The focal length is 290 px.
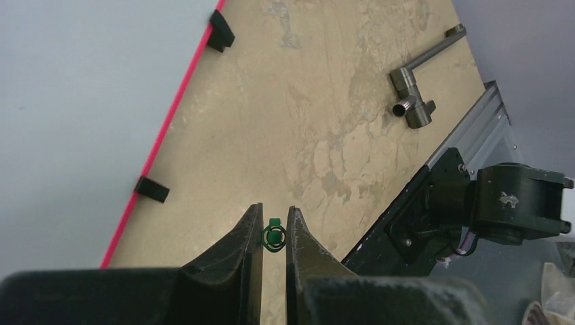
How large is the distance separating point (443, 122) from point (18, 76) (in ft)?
1.653

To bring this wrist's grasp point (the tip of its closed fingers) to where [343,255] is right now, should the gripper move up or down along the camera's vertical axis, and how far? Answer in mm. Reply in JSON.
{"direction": "down", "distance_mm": 85}

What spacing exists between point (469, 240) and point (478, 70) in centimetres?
31.4

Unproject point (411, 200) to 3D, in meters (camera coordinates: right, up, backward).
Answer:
(0.166, -0.050, -0.403)

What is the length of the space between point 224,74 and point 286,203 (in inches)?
5.80

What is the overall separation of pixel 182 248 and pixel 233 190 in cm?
6.9

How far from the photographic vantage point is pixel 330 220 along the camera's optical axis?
0.345m

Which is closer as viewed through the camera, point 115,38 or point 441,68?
point 115,38

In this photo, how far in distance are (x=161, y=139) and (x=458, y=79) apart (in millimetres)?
490

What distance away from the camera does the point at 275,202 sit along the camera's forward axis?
1.012 feet

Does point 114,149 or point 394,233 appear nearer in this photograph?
point 114,149

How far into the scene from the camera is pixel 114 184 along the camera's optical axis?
0.658 feet

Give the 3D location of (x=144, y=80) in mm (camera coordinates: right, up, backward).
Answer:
(-105, 61, -206)

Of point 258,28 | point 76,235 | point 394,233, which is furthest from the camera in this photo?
point 394,233

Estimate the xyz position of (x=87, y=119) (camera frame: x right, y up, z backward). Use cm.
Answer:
(-12.7, 2.8, -17.9)

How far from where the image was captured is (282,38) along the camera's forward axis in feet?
1.054

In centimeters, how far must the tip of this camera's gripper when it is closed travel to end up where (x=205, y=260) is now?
6.9

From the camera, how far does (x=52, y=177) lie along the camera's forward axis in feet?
0.552

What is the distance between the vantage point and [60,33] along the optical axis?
161 millimetres

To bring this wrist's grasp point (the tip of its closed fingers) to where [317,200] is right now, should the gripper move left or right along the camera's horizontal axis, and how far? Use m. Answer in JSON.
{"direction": "right", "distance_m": 0.037}

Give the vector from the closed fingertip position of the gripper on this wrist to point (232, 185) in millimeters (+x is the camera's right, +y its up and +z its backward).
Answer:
(-51, 4, -137)

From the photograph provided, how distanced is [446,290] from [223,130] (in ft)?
0.879

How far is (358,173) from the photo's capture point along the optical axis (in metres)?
0.370

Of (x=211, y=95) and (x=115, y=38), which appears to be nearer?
(x=115, y=38)

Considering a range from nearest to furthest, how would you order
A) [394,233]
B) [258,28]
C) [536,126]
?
[258,28], [394,233], [536,126]

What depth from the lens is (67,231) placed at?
17.9 centimetres

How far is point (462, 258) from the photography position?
468 millimetres
